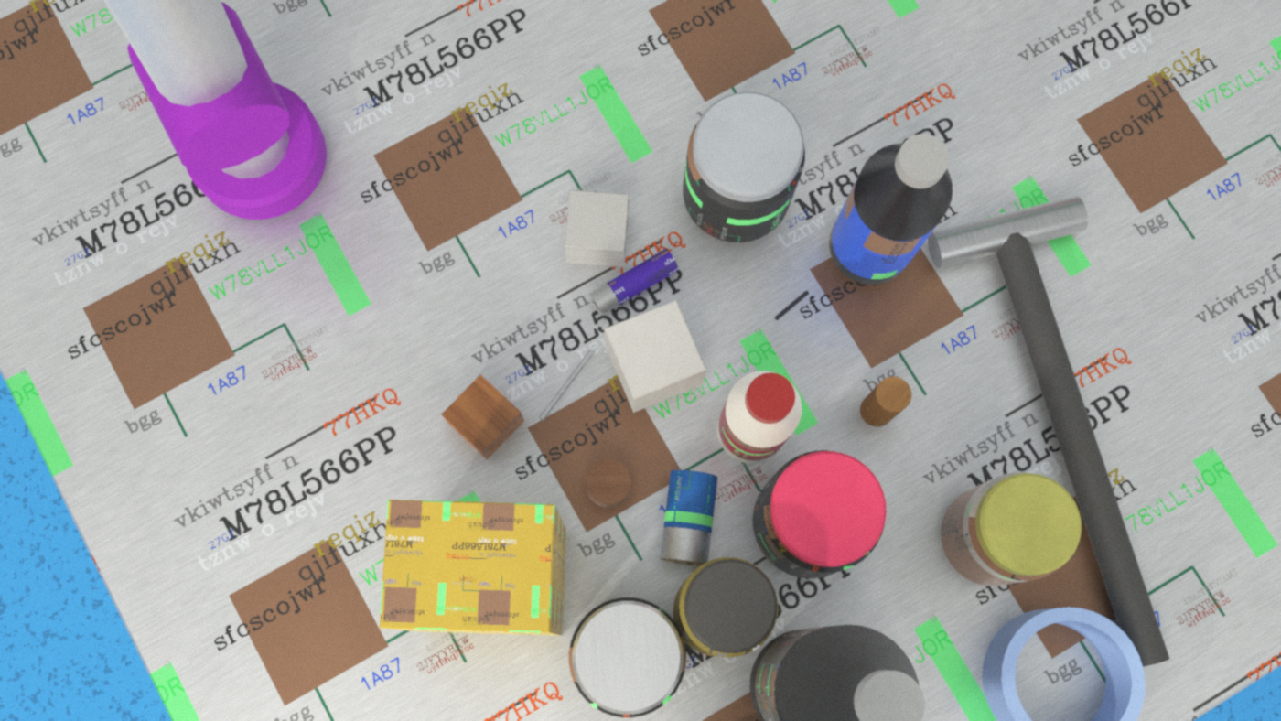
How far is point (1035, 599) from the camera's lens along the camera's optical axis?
93.2 centimetres

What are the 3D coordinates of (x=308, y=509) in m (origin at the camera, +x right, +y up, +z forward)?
(-0.231, -0.103, 0.938)

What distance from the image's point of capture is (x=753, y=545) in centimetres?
93.7

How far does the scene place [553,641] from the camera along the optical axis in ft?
3.024

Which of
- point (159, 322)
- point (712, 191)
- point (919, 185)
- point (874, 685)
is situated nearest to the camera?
point (874, 685)

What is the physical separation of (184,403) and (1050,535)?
0.593 metres

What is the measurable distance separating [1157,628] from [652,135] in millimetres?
493

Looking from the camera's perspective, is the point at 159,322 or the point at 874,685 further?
the point at 159,322

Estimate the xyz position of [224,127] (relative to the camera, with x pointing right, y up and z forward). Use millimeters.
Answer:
(-258, 145, 838)

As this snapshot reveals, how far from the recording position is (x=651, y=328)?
914 mm

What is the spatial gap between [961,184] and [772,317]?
17.4cm

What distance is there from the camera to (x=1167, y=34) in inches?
40.24

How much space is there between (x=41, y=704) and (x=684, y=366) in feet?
4.294

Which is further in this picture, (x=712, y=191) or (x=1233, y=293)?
(x=1233, y=293)

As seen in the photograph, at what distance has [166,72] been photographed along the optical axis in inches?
30.89

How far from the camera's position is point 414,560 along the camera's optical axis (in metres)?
0.762

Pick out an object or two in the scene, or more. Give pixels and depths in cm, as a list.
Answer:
- jar [743,166]: 88.8 cm
- bottle [758,416]: 82.5 cm

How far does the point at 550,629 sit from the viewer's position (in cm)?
76.2
